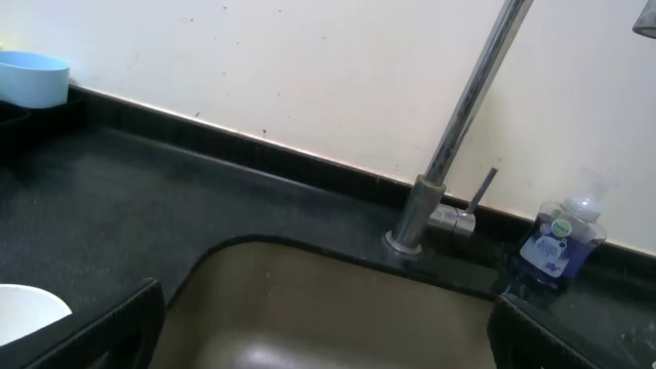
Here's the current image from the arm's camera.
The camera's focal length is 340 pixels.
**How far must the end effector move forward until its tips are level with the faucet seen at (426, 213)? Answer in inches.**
around 11.4 in

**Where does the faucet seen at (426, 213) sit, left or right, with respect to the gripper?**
right

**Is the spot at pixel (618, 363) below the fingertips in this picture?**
yes

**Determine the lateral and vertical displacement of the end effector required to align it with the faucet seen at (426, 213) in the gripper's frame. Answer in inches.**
right by 4.8 in, then down by 6.0 in

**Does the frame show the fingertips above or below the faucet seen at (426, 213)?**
below

